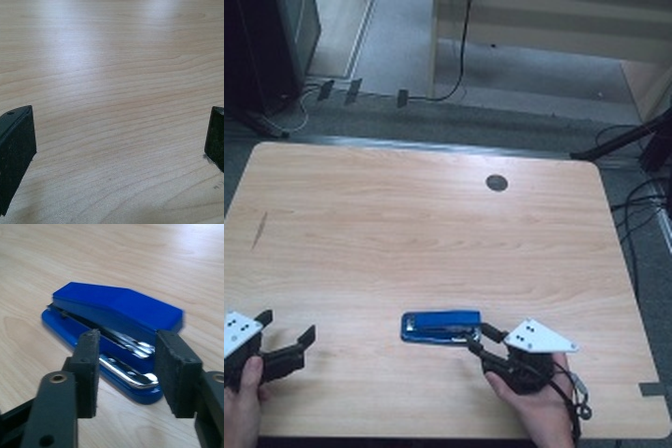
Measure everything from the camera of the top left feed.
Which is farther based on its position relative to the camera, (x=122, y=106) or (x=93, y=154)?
(x=122, y=106)

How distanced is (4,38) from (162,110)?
0.157 metres

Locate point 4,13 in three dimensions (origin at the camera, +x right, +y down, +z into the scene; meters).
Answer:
(-0.117, -0.108, 0.224)

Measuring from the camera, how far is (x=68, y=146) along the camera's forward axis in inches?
5.11

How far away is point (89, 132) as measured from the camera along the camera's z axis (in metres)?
0.140

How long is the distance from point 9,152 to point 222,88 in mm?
194

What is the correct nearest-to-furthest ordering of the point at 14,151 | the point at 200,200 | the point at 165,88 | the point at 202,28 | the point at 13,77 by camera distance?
1. the point at 14,151
2. the point at 200,200
3. the point at 13,77
4. the point at 165,88
5. the point at 202,28

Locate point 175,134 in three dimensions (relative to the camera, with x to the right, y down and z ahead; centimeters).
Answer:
(4.4, 1.6, 15.3)

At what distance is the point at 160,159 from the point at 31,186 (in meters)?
0.078

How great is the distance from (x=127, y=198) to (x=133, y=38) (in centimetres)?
17.4

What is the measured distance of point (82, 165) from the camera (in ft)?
0.404

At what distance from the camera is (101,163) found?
0.415 feet

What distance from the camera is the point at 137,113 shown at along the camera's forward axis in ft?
0.526

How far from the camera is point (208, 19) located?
0.311 m

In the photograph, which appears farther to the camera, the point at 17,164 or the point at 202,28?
the point at 202,28

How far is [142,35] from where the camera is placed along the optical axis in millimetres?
243

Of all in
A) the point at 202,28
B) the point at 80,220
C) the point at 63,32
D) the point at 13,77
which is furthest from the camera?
the point at 202,28

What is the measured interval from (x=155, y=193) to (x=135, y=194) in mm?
12

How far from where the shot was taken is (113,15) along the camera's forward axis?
0.872ft

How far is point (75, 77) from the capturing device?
17.4 centimetres

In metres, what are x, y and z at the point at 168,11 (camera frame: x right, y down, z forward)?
(0.079, -0.142, 0.306)

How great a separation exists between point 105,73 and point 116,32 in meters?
0.075

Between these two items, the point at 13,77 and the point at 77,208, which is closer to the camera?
the point at 77,208
